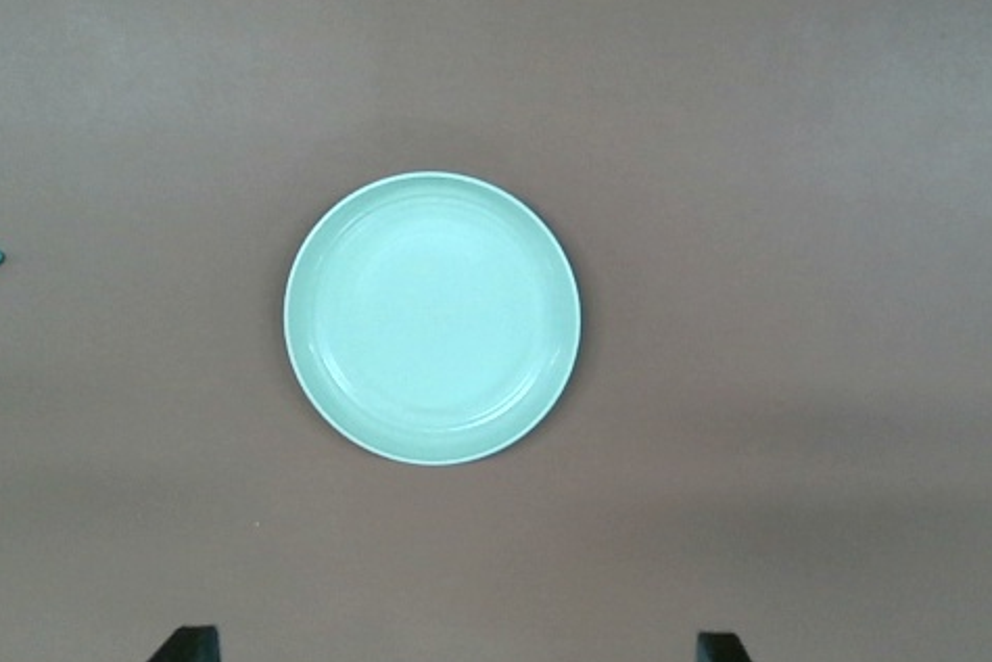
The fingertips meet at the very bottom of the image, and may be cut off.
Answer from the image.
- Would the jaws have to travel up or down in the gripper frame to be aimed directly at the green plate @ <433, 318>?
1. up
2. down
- 1. up
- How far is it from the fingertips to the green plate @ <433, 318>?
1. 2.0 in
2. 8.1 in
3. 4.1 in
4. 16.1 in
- 4. 16.1 in
